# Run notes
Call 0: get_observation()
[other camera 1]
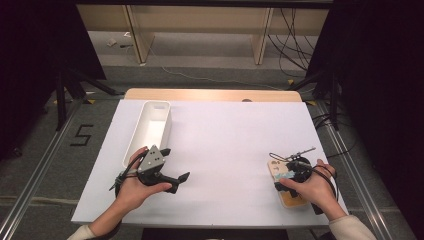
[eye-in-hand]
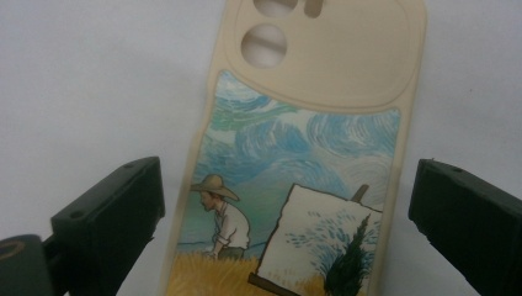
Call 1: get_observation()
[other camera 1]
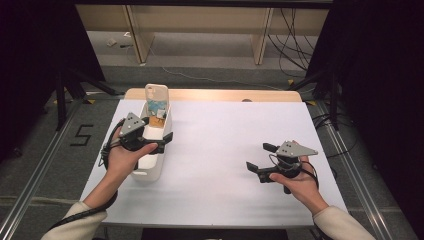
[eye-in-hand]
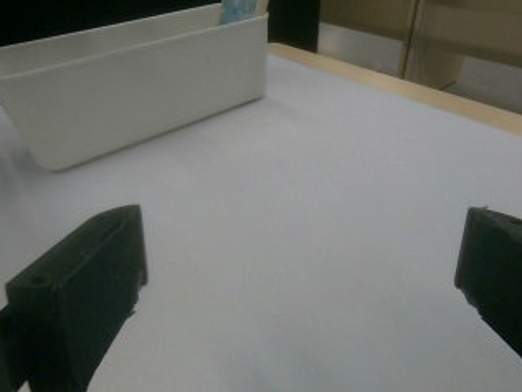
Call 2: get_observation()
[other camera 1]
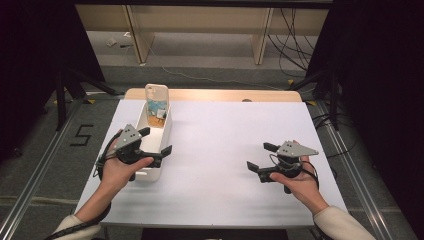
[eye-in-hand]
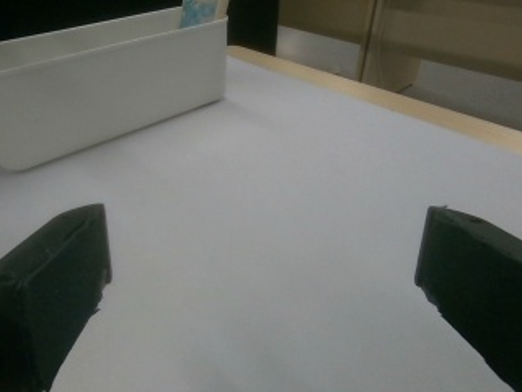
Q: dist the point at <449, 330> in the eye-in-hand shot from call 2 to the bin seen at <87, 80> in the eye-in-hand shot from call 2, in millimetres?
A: 336
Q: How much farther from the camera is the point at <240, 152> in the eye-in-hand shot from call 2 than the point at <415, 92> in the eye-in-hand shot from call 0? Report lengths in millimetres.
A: 240
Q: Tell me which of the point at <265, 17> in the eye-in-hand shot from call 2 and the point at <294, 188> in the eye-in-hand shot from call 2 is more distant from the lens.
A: point at <265, 17> in the eye-in-hand shot from call 2
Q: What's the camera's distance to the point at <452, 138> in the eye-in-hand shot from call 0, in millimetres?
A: 114
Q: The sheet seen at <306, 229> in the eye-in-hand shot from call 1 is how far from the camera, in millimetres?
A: 264
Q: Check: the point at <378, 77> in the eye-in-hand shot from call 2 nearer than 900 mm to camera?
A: No
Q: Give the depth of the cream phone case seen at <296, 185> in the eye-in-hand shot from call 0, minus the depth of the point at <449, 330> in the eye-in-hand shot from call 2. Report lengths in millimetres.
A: -107
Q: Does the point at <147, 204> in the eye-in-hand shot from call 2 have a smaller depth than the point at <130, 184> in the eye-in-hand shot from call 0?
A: No
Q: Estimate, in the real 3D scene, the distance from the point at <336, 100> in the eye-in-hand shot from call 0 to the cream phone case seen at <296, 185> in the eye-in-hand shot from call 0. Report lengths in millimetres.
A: 37
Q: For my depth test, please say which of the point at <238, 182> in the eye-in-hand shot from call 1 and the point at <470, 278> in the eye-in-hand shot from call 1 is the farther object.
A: point at <238, 182> in the eye-in-hand shot from call 1
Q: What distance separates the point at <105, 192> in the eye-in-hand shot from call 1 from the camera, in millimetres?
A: 310
